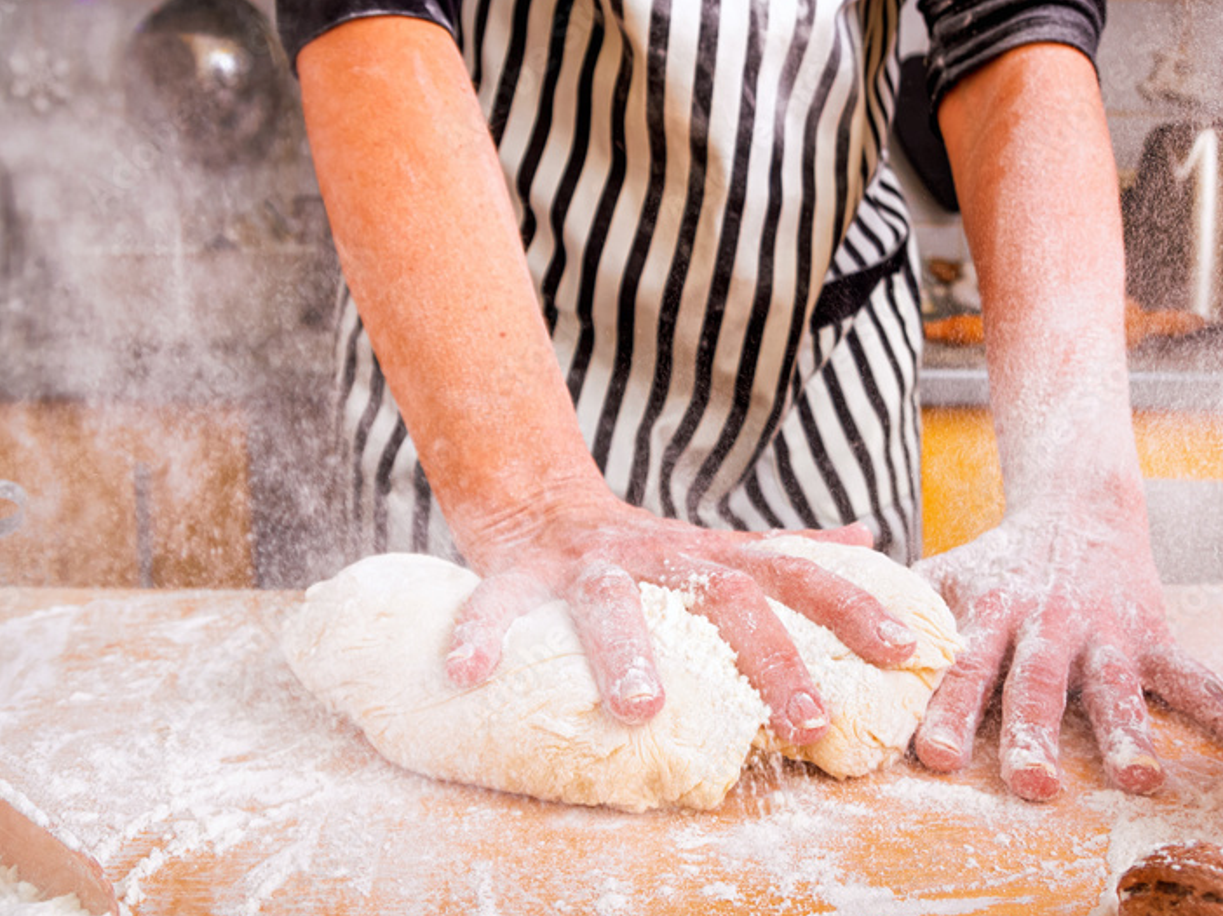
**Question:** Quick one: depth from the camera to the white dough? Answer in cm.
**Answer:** about 41.2 centimetres

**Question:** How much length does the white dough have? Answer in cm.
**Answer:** about 22.3 centimetres

